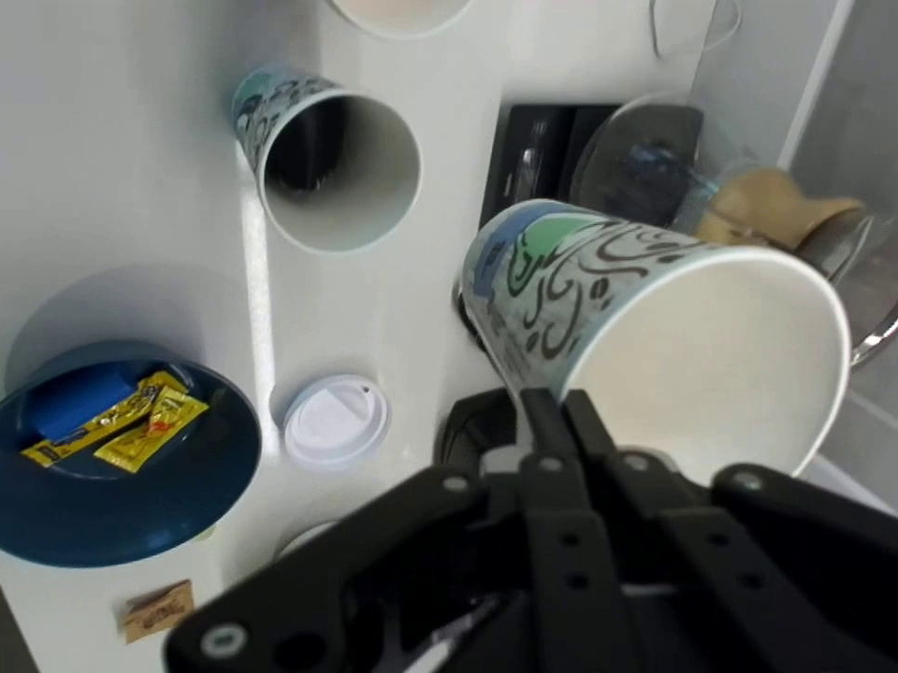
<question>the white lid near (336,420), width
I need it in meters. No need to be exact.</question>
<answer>roughly 0.09 m</answer>
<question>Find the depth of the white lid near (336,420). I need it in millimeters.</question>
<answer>roughly 592 mm</answer>
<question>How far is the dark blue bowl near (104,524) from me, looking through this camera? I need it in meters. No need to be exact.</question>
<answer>roughly 0.48 m</answer>
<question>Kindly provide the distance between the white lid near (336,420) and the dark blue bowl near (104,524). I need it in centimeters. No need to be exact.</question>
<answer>roughly 19 cm</answer>
